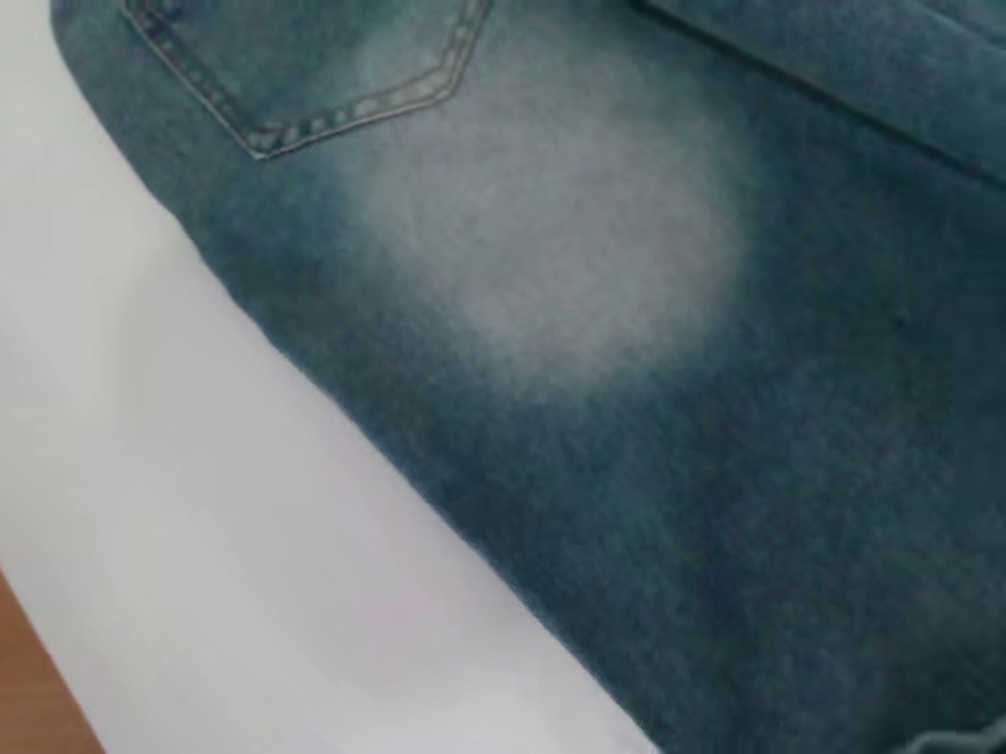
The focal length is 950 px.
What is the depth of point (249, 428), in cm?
24.3
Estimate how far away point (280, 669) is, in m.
0.217
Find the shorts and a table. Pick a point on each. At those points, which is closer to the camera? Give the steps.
Shorts: pixel (629, 314), depth ≈ 20.8 cm
Table: pixel (190, 520), depth ≈ 24.1 cm
Depths: 20.8 < 24.1
Closer: shorts
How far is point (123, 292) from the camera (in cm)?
27.8
